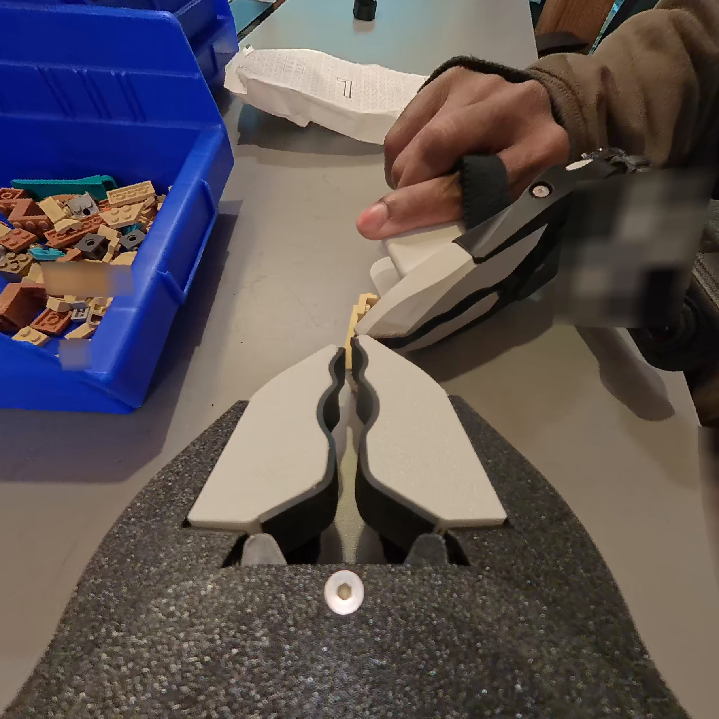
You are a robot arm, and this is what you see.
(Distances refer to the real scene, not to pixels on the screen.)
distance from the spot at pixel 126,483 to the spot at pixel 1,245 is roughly 7.2 inches
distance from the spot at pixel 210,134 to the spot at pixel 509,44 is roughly 28.6 inches
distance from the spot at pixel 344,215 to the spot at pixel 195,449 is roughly 9.2 inches
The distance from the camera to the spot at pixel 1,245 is 7.9 inches.
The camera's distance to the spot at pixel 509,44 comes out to 25.6 inches.
